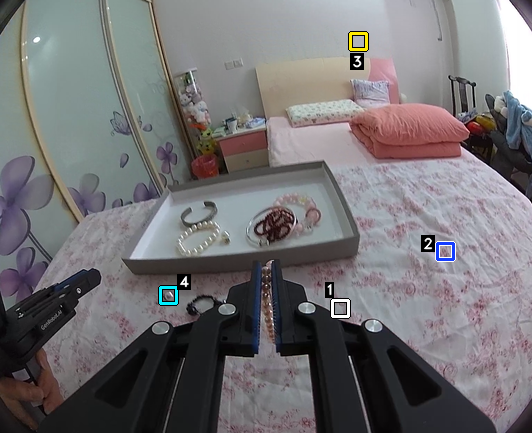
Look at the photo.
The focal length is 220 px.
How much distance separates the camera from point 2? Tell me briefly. The camera is 8.1 in from point 2.
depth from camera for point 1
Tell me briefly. It's roughly 7.6 in from the lens.
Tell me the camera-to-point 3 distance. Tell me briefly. It's about 59.6 in away.
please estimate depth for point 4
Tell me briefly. Maybe 9.2 in.
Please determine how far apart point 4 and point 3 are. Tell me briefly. About 99.0 in apart.
